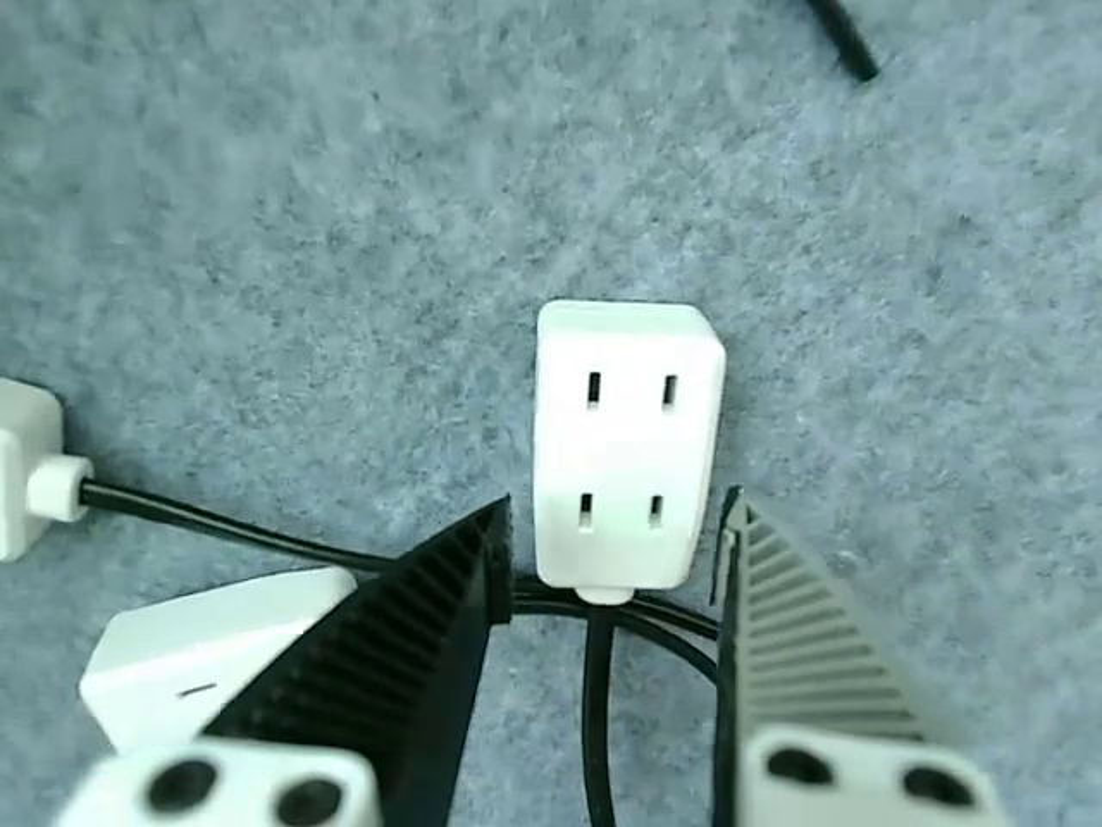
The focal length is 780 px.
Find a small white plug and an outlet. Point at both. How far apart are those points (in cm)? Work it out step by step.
Small white plug: at (629, 371), depth ≈ 12.6 cm
Outlet: at (169, 662), depth ≈ 14.4 cm
Offset in the image plane ≈ 9.8 cm
Depth offset = 14.4 - 12.6 = 1.8 cm
Total distance = sqrt(offset in the image plane^2 + depth offset^2) = sqrt(9.8^2 + 1.8^2) = 10.0 cm
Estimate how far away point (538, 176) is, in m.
0.131
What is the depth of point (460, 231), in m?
0.134
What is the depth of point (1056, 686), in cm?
18.3
